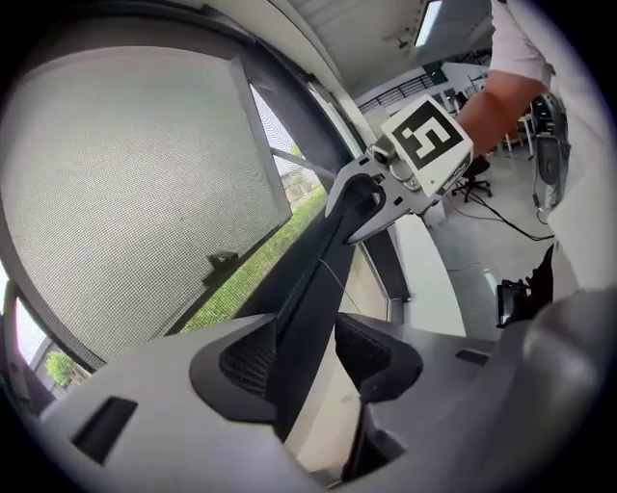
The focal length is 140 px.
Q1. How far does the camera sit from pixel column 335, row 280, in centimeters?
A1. approx. 18.6 cm

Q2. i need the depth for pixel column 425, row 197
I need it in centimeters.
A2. approx. 12.8 cm

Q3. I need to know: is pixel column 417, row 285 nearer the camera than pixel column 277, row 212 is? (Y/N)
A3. N

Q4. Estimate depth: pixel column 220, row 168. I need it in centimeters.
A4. approx. 38.0 cm

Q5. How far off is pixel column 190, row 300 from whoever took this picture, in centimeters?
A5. approx. 28.8 cm

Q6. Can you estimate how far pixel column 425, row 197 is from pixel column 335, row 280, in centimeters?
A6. approx. 14.7 cm

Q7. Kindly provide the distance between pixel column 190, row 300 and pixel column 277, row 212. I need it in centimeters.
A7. approx. 45.9 cm

